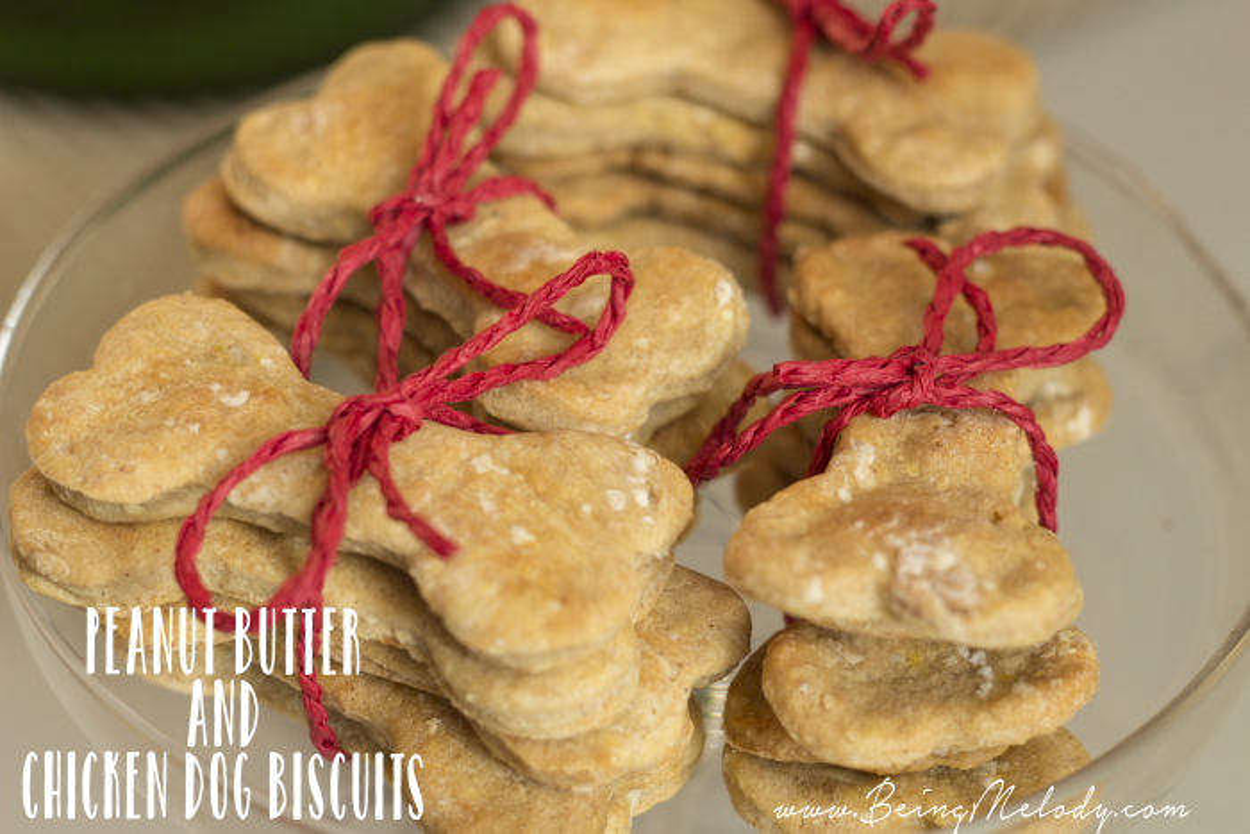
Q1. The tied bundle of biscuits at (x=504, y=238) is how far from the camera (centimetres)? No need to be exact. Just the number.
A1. 28

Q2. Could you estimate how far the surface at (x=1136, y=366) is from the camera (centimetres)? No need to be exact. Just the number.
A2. 33

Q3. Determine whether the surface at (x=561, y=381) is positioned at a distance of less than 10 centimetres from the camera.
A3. No.

